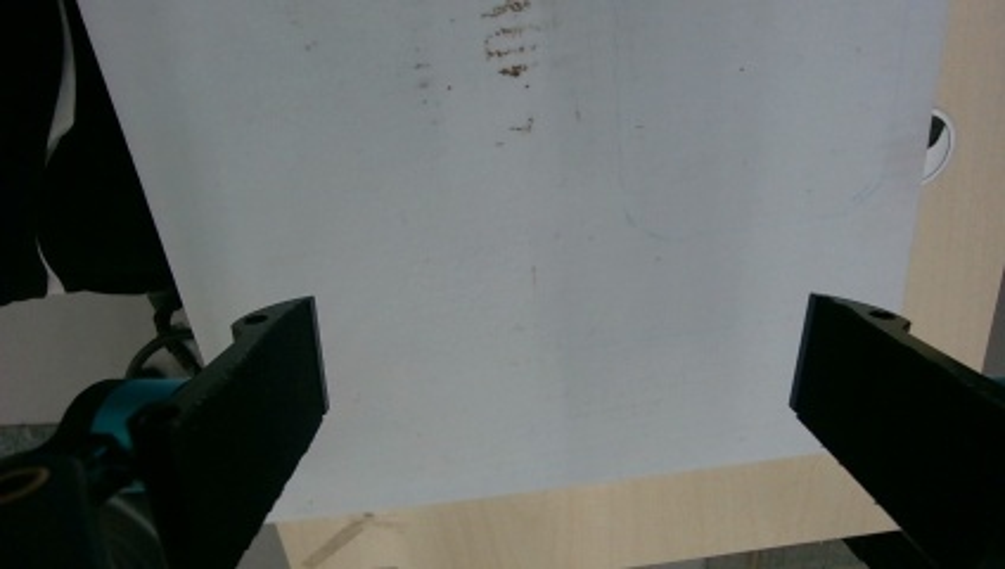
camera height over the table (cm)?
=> Roughly 33.3 cm
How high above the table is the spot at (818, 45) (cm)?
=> Roughly 0.0 cm
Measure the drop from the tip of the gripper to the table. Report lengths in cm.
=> Roughly 23.0 cm
